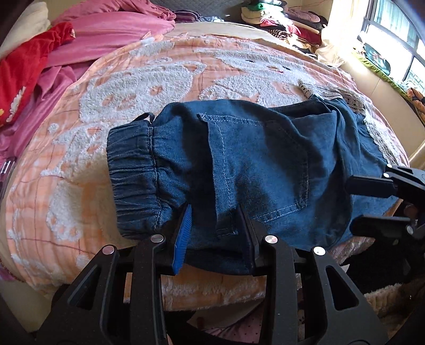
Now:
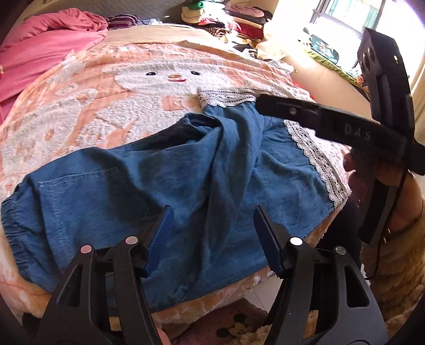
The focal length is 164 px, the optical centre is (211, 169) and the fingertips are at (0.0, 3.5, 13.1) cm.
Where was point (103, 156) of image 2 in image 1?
[257, 109]
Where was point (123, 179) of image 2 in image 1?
[283, 130]
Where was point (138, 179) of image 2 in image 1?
[298, 132]
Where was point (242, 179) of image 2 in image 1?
[357, 151]
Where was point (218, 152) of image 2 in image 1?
[338, 127]
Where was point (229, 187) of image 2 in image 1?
[352, 154]
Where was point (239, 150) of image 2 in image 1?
[349, 131]
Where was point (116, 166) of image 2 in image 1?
[273, 119]
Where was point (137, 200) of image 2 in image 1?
[297, 150]
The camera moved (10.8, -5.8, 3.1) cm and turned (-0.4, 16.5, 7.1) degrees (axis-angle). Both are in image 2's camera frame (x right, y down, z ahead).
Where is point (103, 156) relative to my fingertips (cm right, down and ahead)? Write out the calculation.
Match in image 1: (257, 109)
Lens distortion: too large to triangulate
Estimated depth ≈ 15.0 cm
Right of the camera ≈ -11.8 cm
Down from the camera ≈ -1.3 cm
From the fingertips = (right, down, depth) - fingertips = (-11.8, -1.3, 15.0) - (0.0, 3.5, 13.1) = (-11.8, -4.8, 1.9) cm
Between the fingers? no
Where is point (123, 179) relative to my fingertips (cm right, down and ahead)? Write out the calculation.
Match in image 1: (283, 130)
Lens distortion: too large to triangulate
Estimated depth ≈ 15.1 cm
Right of the camera ≈ -9.1 cm
Down from the camera ≈ 1.0 cm
From the fingertips = (right, down, depth) - fingertips = (-9.1, 1.0, 15.1) - (0.0, 3.5, 13.1) = (-9.1, -2.5, 2.0) cm
Between the fingers? no
